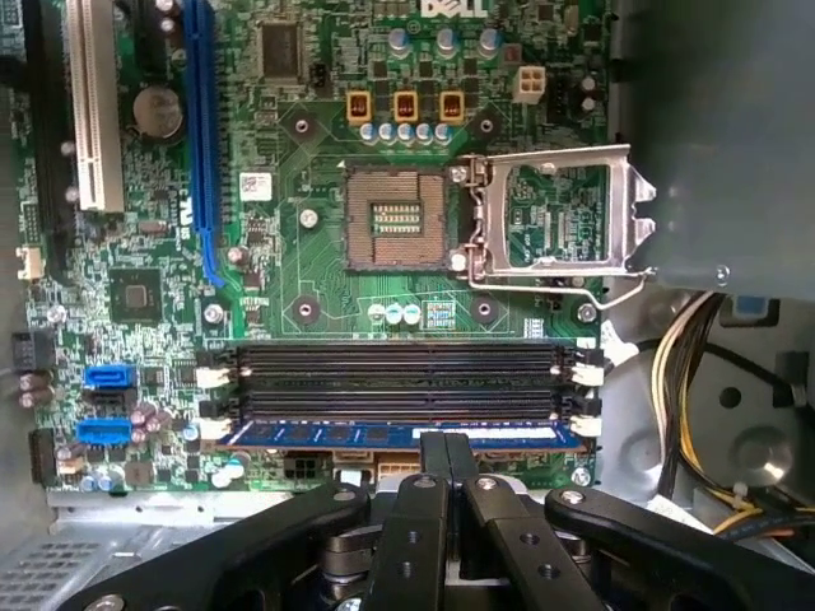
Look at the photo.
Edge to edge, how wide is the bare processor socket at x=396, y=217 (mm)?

It's about 39 mm across.

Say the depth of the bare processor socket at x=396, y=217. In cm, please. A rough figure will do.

21 cm from the camera.

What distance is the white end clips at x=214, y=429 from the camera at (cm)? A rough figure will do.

20 cm.

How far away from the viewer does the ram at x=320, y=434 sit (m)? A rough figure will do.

Roughly 0.20 m.

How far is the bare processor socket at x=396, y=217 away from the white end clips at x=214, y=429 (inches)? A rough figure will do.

4 in or so.

